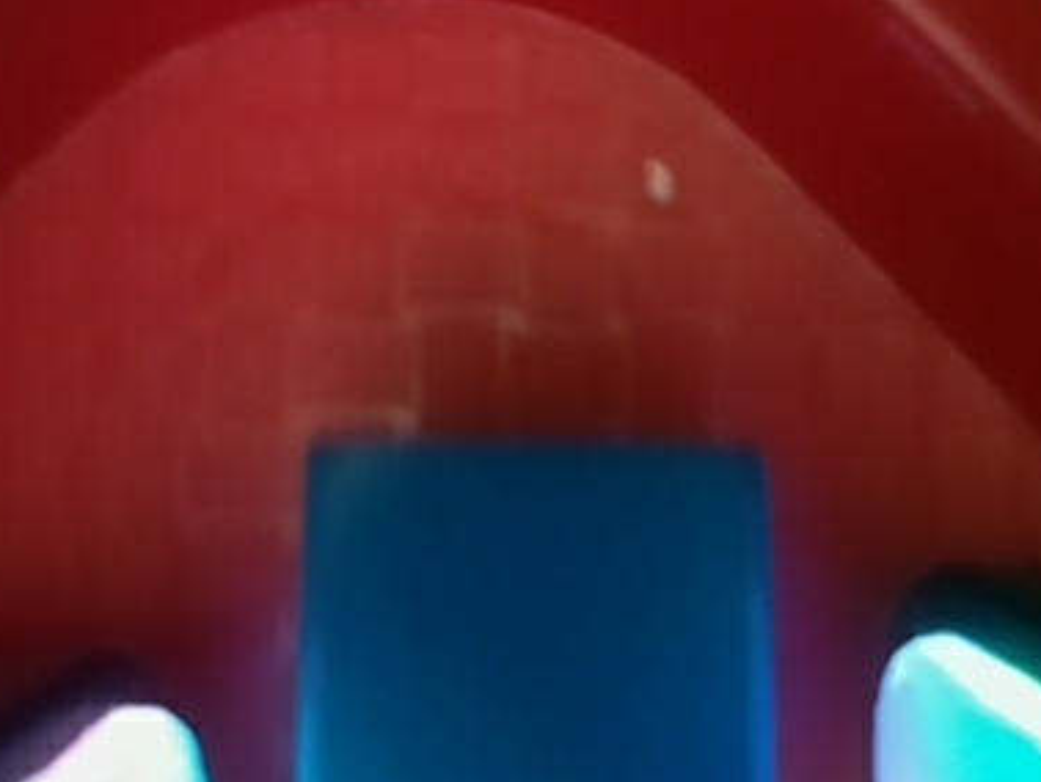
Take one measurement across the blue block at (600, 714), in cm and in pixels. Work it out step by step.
Actual span: about 2.7 cm
Opposite edges: (301, 714), (772, 714)
Apparent span = 772 - 301 = 471 px
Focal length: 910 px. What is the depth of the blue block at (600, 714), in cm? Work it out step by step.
Distance = focal length * actual span / apparent span = 910 * 2.7 / 471 = 5.2 cm
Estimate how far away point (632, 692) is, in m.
0.051
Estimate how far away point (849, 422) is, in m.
0.073
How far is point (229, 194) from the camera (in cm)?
7.1
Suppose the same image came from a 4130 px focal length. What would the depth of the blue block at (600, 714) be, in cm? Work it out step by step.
Distance = focal length * actual span / apparent span = 4130 * 2.7 / 471 = 23.7 cm
